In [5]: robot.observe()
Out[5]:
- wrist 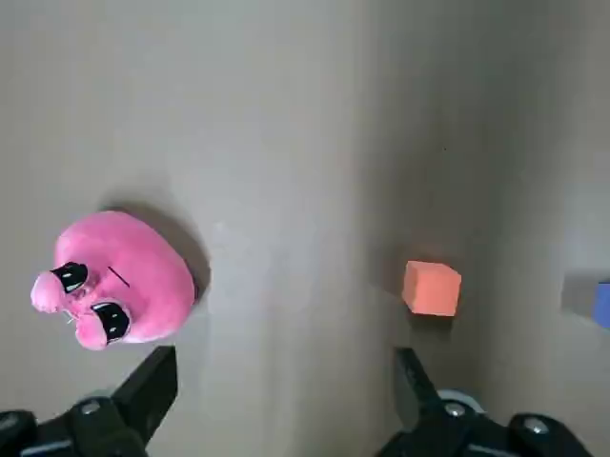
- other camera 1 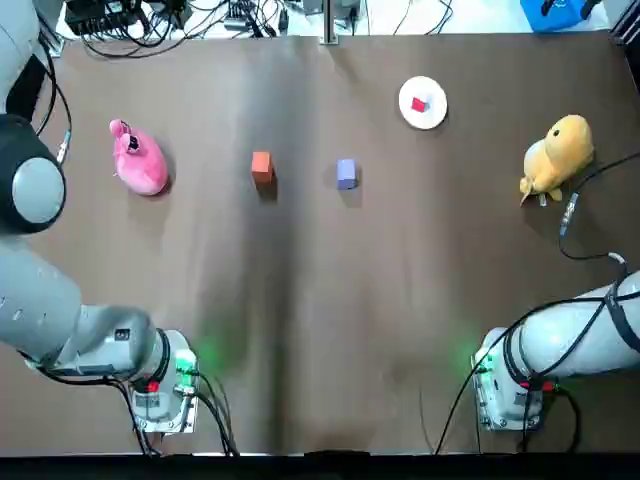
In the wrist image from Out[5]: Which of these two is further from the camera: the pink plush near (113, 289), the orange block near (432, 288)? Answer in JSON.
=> {"estimate": "orange block"}
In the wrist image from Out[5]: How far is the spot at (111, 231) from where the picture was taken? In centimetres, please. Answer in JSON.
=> {"estimate_cm": 46.9}
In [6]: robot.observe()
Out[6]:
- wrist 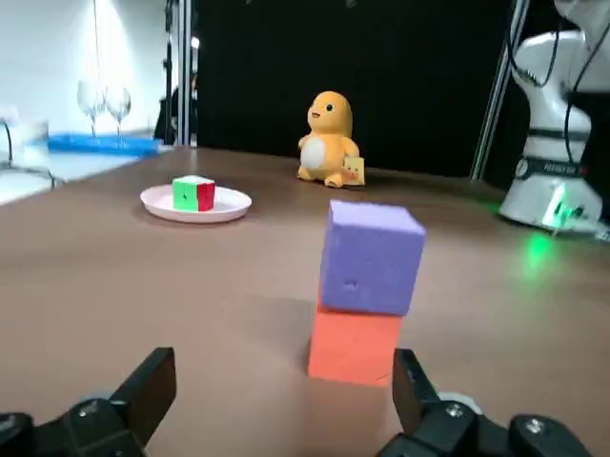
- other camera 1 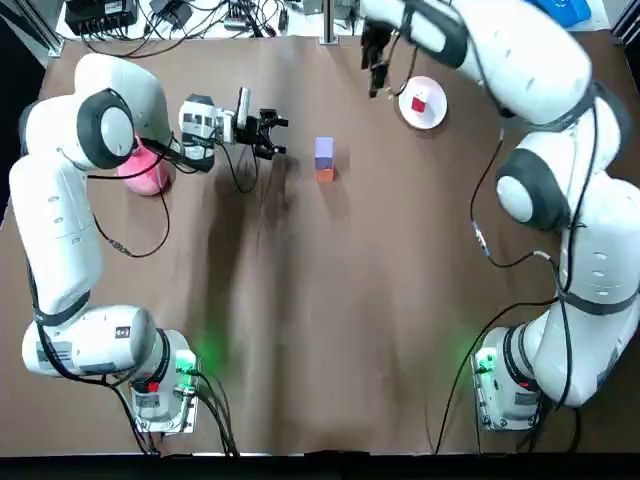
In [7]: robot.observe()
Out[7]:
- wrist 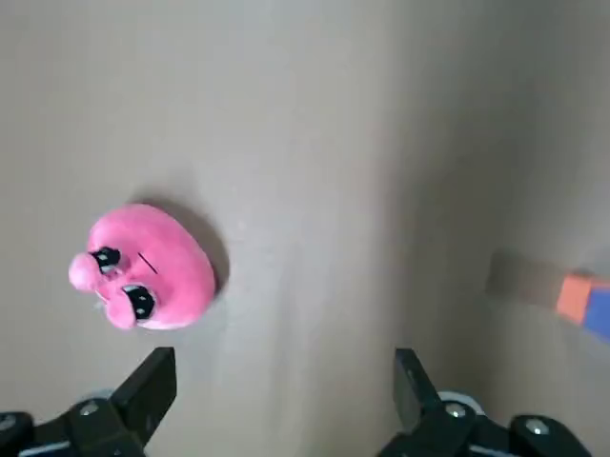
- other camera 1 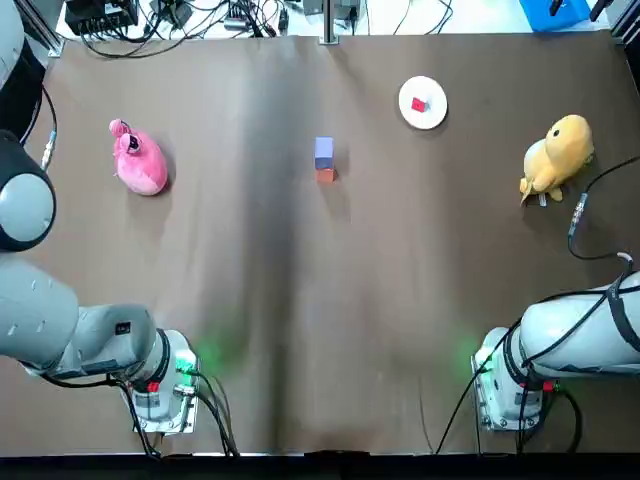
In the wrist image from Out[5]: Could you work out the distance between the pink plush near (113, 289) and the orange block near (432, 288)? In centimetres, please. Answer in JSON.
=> {"estimate_cm": 40.5}
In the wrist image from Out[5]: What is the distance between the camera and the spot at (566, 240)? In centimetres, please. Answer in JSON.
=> {"estimate_cm": 55.6}
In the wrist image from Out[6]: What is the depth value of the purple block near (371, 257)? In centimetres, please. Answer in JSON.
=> {"estimate_cm": 23.9}
